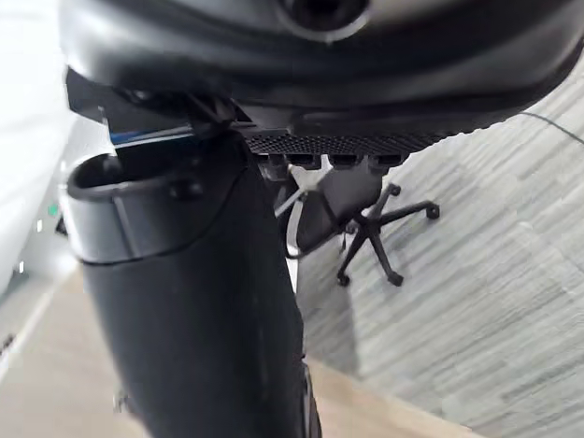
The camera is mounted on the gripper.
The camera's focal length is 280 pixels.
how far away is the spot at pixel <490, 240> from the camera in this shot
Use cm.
Roughly 94.5 cm
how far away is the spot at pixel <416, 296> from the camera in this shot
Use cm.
Roughly 107.5 cm
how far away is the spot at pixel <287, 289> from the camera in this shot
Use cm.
Roughly 8.1 cm
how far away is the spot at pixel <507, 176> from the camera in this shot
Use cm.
Roughly 100.4 cm
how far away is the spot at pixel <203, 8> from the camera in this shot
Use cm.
Roughly 4.3 cm
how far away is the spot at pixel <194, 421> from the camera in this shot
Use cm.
Roughly 6.8 cm
